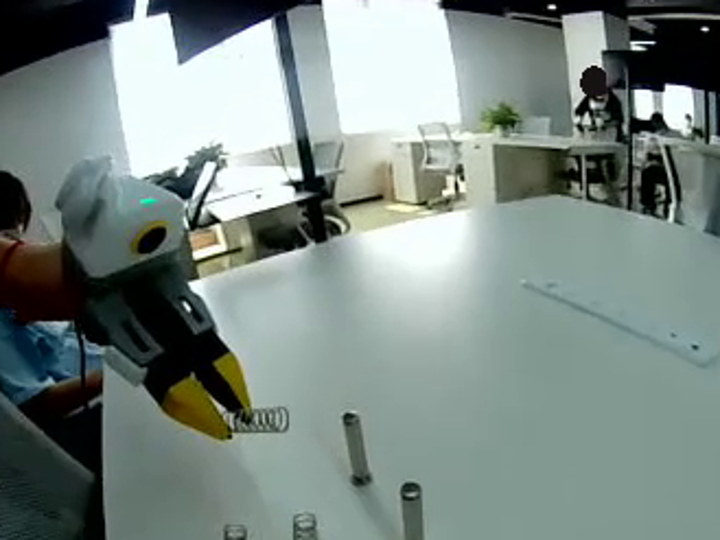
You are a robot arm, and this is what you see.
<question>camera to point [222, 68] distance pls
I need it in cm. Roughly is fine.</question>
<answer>Roughly 394 centimetres</answer>
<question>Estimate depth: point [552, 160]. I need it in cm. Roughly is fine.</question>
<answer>Roughly 407 centimetres</answer>
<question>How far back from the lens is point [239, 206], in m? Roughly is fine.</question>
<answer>Roughly 1.07 metres</answer>
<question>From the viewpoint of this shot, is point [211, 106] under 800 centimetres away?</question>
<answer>Yes</answer>
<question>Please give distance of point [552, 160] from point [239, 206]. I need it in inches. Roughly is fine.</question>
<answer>Roughly 148 inches</answer>
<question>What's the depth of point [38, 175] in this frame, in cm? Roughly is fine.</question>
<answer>Roughly 344 centimetres</answer>
